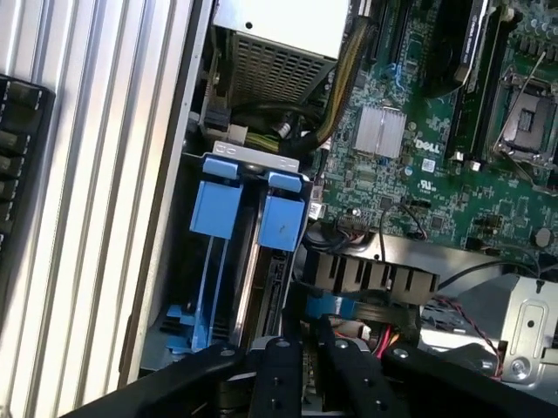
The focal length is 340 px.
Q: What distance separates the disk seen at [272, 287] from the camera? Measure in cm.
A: About 18.7 cm.
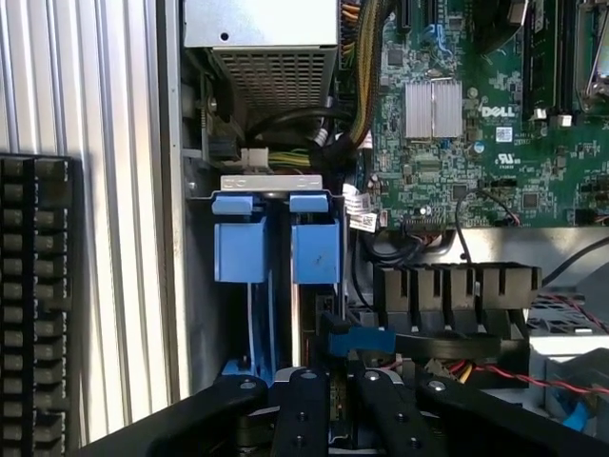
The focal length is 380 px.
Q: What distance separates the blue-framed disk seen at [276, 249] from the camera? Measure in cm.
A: About 19.7 cm.
